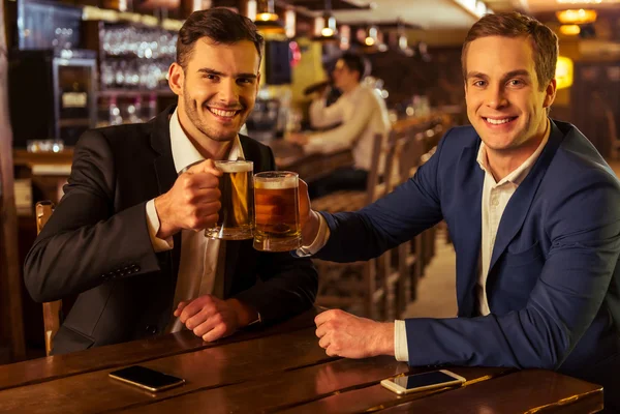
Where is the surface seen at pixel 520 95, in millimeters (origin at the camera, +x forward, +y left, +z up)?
(1957, -507, 268)

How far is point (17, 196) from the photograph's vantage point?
460cm

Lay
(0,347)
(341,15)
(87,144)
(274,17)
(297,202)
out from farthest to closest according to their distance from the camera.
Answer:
(341,15) → (274,17) → (0,347) → (87,144) → (297,202)

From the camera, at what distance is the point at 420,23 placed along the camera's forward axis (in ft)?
55.1

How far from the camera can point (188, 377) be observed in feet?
5.29

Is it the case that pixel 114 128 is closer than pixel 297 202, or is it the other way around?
pixel 297 202

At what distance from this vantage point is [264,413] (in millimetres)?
1420

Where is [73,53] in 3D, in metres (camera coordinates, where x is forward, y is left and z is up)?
(6.52, 1.90, 1.23)

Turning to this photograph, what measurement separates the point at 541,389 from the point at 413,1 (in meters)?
10.9

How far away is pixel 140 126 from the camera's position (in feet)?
7.45

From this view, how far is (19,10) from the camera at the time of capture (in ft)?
22.0

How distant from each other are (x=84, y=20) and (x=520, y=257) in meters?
6.49

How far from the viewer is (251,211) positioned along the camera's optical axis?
1.82 metres

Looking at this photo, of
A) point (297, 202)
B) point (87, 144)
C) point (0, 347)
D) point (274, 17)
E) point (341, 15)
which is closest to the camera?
point (297, 202)

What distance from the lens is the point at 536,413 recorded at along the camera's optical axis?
1.44 meters

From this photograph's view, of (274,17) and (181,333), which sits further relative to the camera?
(274,17)

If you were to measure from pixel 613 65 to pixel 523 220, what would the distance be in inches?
757

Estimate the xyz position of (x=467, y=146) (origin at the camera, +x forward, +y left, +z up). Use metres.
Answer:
(2.18, -0.42, 0.16)

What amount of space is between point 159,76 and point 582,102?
14.2m

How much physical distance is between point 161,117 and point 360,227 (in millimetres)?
640

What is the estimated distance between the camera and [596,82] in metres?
19.7

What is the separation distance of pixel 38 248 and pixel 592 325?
133cm
